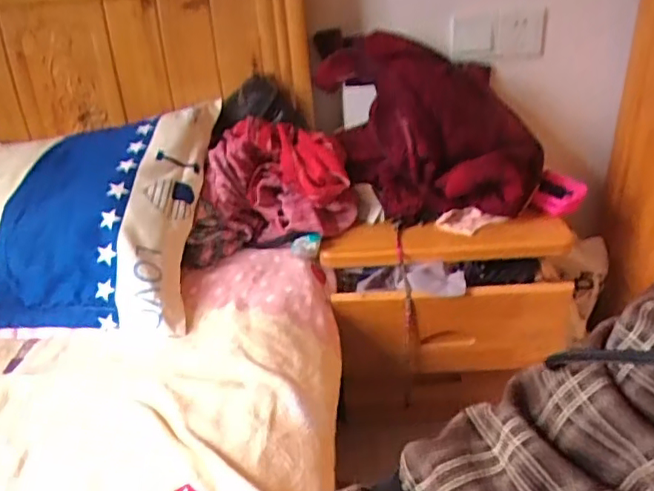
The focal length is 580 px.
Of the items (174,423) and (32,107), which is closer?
(174,423)

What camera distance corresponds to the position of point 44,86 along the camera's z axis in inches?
42.57

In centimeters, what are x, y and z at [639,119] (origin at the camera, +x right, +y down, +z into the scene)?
(59.9, -24.2, 111.6)

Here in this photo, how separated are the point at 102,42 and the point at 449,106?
0.619 m

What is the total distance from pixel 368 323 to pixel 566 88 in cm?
83.6

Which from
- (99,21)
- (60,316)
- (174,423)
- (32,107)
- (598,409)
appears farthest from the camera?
(32,107)

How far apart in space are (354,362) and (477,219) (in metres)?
0.336

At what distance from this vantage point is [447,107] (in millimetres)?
1003

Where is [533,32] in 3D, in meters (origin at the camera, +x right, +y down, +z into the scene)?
(0.429, -0.442, 1.208)

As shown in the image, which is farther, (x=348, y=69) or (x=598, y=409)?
(x=348, y=69)

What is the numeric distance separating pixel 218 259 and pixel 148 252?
0.447 ft

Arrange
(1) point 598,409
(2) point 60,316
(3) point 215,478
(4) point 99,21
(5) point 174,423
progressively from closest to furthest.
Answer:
1. (1) point 598,409
2. (3) point 215,478
3. (5) point 174,423
4. (2) point 60,316
5. (4) point 99,21

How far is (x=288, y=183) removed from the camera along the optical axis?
979 mm

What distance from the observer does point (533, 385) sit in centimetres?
34.0

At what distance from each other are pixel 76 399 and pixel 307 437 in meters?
0.301

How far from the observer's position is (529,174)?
104.9 cm

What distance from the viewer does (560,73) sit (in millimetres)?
1344

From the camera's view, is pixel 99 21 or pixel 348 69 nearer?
pixel 99 21

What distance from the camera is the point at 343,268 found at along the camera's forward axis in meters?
0.980

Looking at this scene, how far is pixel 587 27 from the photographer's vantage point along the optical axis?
1.311 metres

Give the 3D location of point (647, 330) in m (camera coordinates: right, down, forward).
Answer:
(0.156, 0.041, 0.284)

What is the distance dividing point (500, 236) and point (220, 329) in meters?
0.489

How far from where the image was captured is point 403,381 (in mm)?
1120
